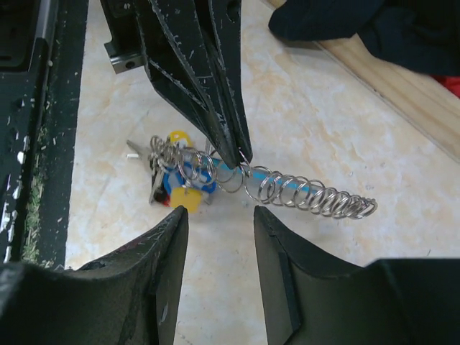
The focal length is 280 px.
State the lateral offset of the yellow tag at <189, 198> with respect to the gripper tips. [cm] 2.7 left
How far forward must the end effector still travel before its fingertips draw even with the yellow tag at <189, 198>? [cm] 4.4
